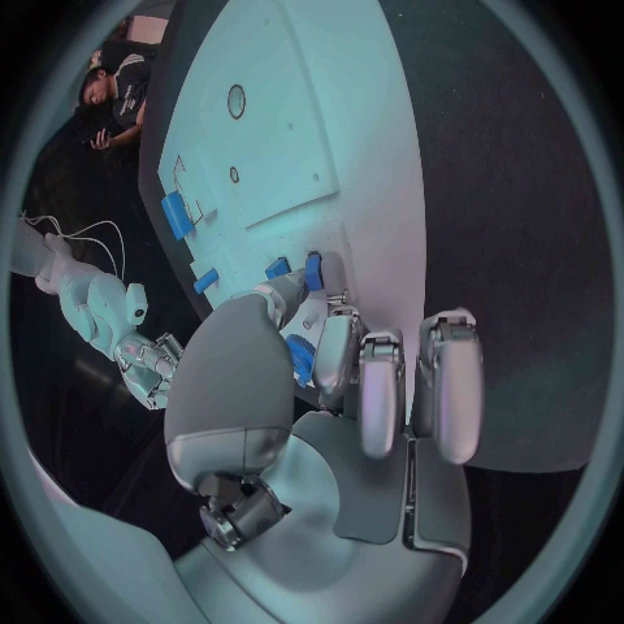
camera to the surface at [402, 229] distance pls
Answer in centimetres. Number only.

9.5

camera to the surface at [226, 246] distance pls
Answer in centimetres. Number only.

20.7

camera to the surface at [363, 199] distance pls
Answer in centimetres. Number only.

9.8

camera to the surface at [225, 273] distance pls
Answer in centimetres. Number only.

24.2

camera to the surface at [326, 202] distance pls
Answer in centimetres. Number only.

11.1

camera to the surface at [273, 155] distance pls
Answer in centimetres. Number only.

10.3

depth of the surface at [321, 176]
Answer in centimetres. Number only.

9.7

